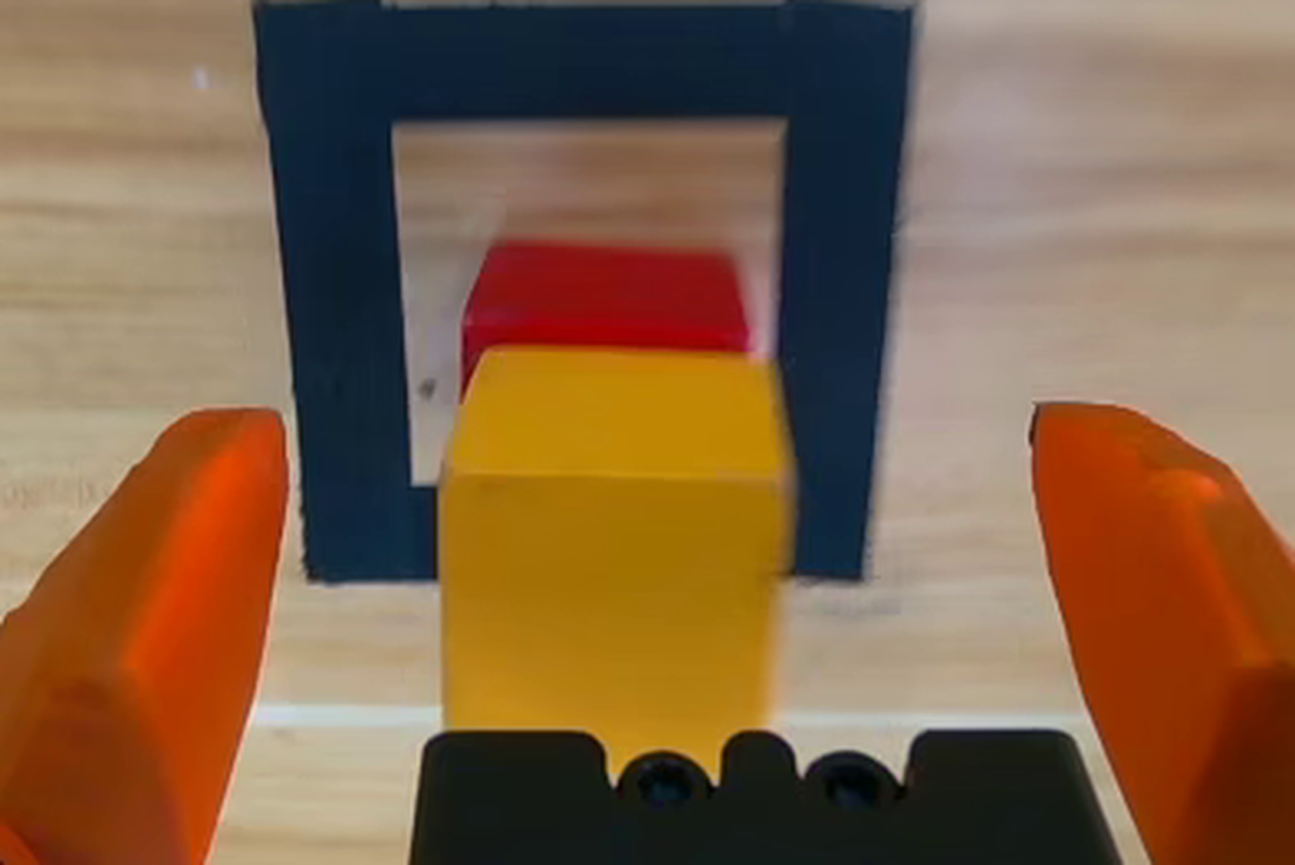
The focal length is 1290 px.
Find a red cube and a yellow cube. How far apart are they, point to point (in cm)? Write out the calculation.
Red cube: pixel (606, 297), depth ≈ 20.1 cm
Yellow cube: pixel (612, 554), depth ≈ 14.2 cm
Offset across the image ≈ 3.2 cm
Depth offset = 20.1 − 14.2 = 5.9 cm
Total distance = √(offset across the image² + depth offset²) = √(3.2² + 5.9²) = 6.7 cm
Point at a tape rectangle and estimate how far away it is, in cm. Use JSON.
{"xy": [323, 291], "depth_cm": 21.5}
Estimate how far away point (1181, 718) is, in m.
0.114
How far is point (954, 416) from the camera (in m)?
0.221
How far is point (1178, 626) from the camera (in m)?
0.115
